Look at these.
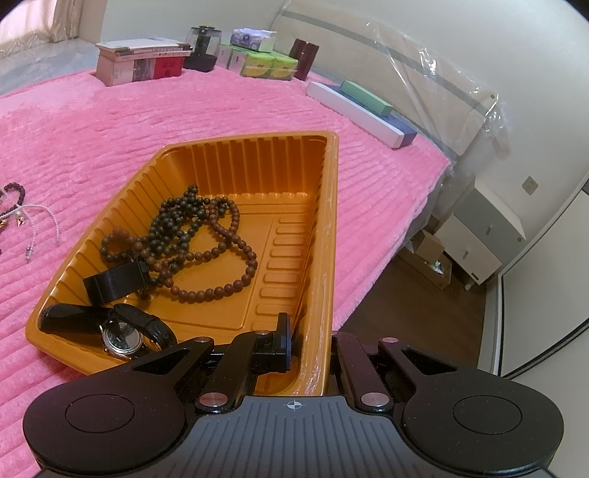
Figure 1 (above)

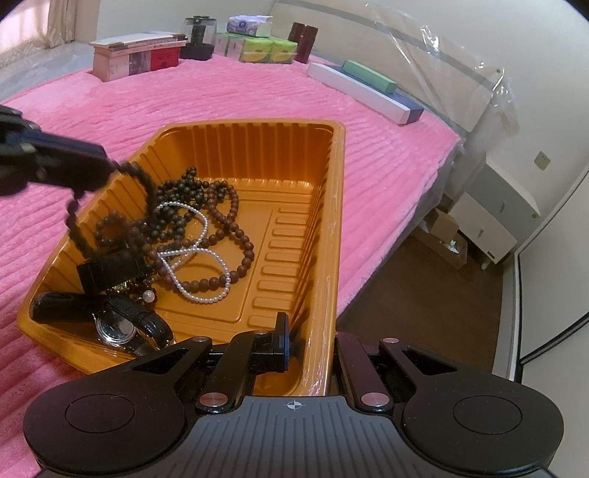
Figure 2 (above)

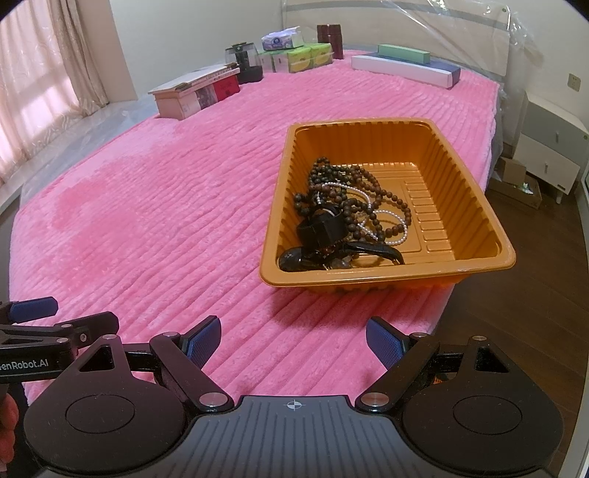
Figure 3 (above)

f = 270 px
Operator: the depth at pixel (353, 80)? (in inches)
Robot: 27.1 in
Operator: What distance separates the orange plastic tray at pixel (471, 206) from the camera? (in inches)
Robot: 8.8 in
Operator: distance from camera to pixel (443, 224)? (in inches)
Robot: 11.0 in
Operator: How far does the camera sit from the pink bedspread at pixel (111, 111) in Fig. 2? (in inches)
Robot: 14.2 in
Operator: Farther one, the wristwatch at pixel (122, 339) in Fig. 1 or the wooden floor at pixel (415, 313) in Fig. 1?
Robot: the wooden floor
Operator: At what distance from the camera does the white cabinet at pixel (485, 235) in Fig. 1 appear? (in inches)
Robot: 46.2 in
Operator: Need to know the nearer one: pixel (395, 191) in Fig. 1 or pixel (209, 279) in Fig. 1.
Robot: pixel (209, 279) in Fig. 1
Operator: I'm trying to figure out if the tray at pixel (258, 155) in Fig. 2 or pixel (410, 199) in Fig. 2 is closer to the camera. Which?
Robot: the tray at pixel (258, 155) in Fig. 2
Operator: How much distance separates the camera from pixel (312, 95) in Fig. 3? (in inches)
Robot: 24.2 in
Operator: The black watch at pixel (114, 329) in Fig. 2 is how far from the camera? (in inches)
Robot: 5.6 in
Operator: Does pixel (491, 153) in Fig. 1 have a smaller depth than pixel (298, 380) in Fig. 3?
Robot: no
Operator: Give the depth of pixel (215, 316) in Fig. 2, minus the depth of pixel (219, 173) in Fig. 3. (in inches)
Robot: -8.8 in
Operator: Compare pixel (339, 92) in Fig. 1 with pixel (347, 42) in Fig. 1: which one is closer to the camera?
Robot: pixel (339, 92) in Fig. 1
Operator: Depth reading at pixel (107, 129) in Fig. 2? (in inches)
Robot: 12.7 in
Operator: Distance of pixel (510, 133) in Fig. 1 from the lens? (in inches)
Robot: 42.2 in
